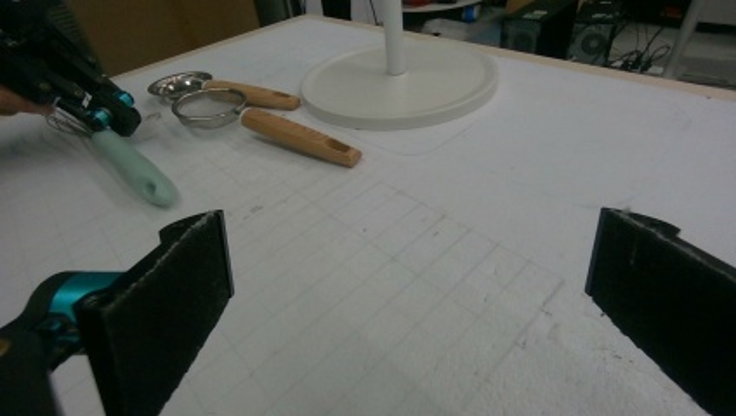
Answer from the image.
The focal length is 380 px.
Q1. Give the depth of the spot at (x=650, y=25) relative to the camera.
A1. About 1.858 m.

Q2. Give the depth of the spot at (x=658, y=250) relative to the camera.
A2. About 0.072 m.

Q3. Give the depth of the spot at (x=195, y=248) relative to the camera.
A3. About 0.074 m.

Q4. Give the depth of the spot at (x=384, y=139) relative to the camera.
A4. About 0.322 m.

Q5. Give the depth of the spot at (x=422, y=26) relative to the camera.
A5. About 2.697 m.

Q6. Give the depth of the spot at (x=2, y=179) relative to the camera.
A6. About 0.344 m.

